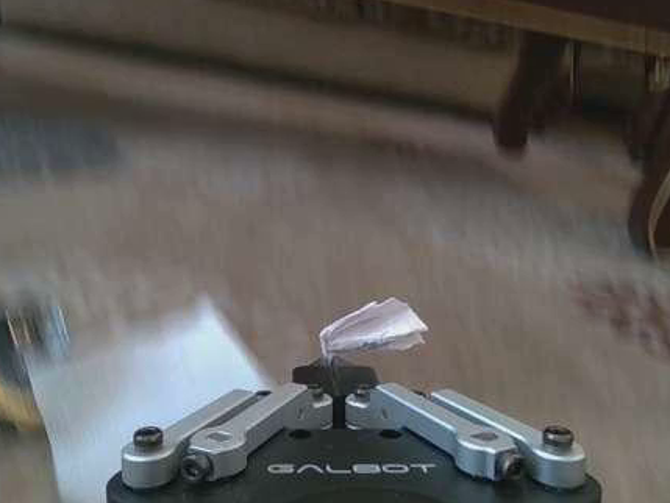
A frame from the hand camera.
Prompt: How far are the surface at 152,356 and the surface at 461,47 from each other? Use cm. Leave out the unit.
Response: 175.0

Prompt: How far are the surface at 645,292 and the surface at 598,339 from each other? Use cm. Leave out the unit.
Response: 21.9

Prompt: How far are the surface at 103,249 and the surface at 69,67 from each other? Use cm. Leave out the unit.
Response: 110.6

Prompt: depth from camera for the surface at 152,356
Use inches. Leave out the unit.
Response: 15.7

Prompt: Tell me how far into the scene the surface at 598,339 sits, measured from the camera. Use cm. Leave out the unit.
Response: 67.8

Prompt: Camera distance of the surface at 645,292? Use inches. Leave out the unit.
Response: 33.4

